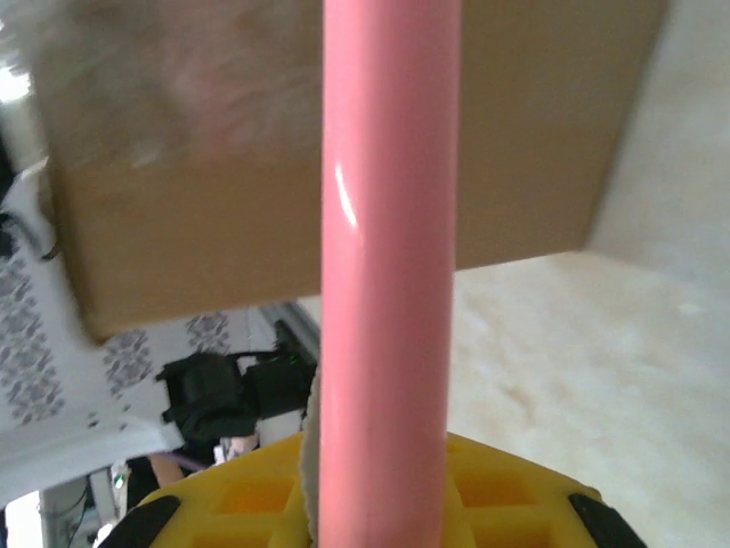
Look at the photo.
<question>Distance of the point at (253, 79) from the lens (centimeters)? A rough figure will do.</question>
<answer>10 cm.</answer>
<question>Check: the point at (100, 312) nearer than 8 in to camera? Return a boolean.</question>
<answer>True</answer>
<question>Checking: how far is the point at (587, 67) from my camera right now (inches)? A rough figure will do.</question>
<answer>5 in.</answer>
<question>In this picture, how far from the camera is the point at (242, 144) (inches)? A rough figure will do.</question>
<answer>4 in.</answer>
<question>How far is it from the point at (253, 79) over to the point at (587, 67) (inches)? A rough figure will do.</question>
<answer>4 in.</answer>
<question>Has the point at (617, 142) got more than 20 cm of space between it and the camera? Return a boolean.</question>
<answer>False</answer>
